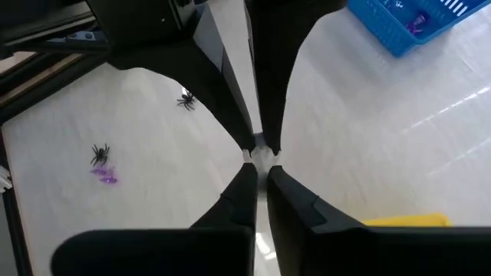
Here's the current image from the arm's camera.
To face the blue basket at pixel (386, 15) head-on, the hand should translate 5.9 in right and 3.4 in up.
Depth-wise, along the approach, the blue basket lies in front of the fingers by 8.4 in.
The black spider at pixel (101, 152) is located 12.8 in from the end effector's fingertips.
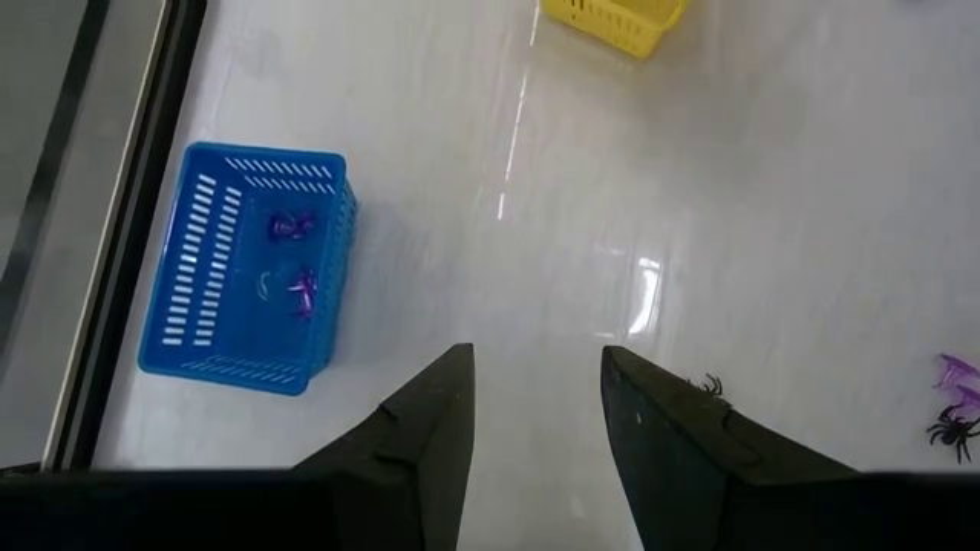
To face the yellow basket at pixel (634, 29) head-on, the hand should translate 3.2 in right and 3.9 in up.
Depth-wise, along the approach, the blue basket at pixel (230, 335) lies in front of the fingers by 8.9 in.
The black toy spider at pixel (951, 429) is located 13.6 in from the end effector's fingertips.
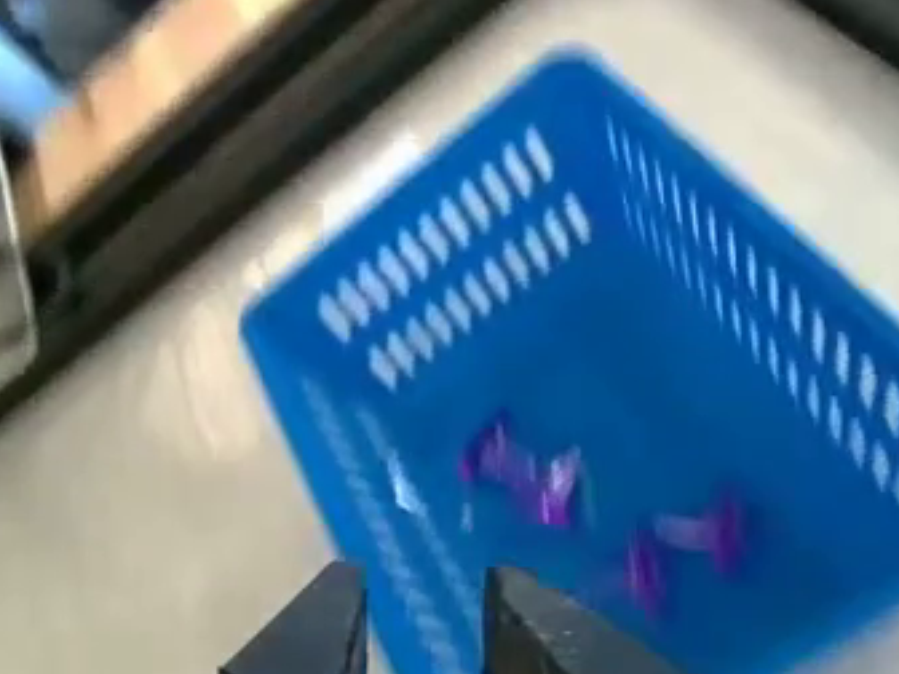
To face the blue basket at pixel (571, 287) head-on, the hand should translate 2.0 in right and 0.6 in up.
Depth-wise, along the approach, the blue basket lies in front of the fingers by 6.4 in.
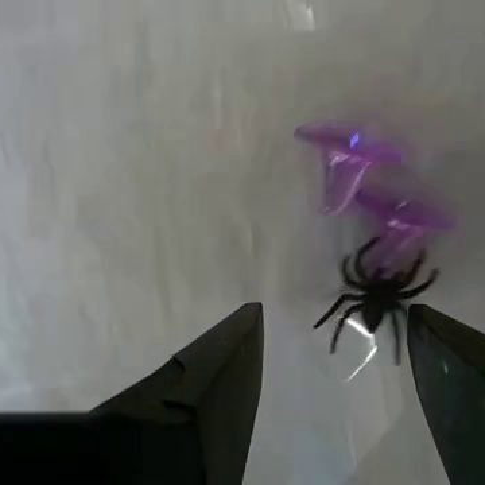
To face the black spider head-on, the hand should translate 0.5 in right and 0.1 in up.
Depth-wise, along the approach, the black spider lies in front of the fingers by 0.4 in.
